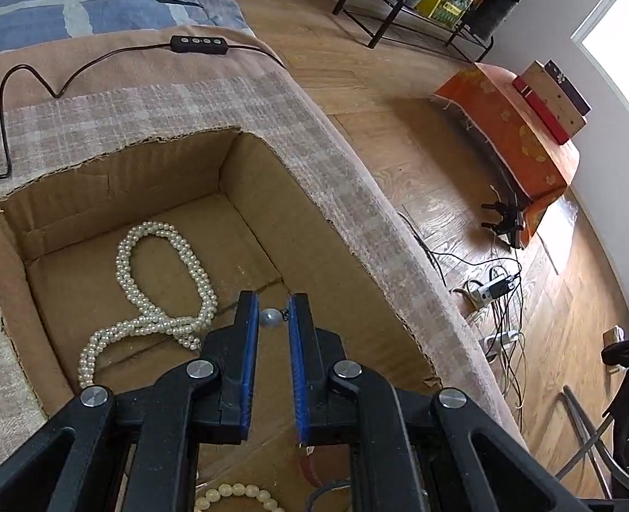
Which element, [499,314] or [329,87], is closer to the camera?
[499,314]

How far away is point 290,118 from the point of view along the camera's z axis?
0.324 m

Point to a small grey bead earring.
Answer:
(271, 317)

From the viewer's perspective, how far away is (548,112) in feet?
4.184

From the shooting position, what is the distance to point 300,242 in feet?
0.713

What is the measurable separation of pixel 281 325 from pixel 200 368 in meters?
0.147

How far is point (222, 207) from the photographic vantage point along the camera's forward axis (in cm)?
23.6

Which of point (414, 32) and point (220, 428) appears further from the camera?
point (414, 32)

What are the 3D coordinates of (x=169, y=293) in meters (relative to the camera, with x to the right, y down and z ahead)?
(-0.086, 0.024, 0.192)

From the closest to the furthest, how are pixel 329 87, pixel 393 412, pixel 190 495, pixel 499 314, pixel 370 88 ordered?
pixel 190 495, pixel 393 412, pixel 499 314, pixel 329 87, pixel 370 88

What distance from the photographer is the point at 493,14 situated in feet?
5.186

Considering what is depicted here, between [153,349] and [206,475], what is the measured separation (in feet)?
0.261

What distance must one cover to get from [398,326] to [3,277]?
0.682 ft

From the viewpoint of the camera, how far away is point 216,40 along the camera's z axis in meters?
0.327

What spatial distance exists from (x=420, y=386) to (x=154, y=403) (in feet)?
0.571

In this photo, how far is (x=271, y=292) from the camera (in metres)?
0.230

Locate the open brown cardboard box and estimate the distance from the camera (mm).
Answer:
[14, 266], 125 mm

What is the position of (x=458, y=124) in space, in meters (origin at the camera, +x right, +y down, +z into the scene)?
(0.674, -0.573, 1.384)

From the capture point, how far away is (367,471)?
0.180 ft
